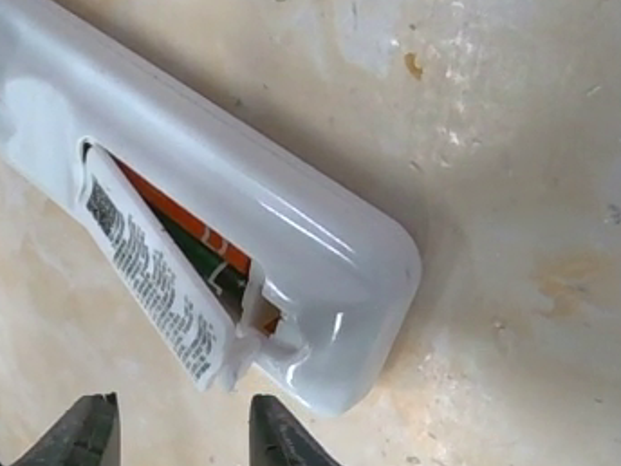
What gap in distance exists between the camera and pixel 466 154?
13.9cm

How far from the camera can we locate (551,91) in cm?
12.6

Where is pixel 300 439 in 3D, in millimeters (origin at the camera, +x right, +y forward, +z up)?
(-2, 114, -30)

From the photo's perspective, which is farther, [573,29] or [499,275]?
[499,275]

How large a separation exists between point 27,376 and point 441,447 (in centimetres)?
19.9

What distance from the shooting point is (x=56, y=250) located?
246 mm

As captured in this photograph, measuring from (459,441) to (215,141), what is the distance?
81 millimetres

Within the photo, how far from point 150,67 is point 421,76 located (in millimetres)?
61

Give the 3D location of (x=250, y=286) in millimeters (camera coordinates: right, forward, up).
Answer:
(-13, 157, -11)

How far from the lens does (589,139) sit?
12.5cm

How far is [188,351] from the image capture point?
0.160 meters

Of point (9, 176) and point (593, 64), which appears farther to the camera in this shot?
point (9, 176)

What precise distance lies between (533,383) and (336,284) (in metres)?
0.041

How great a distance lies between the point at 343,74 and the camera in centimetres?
14.9

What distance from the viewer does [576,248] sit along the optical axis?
0.134m

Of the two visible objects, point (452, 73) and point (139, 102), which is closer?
point (452, 73)

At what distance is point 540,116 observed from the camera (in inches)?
5.07

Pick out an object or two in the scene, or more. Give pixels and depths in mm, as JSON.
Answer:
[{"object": "white printed label", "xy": [154, 280], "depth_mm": 165}]
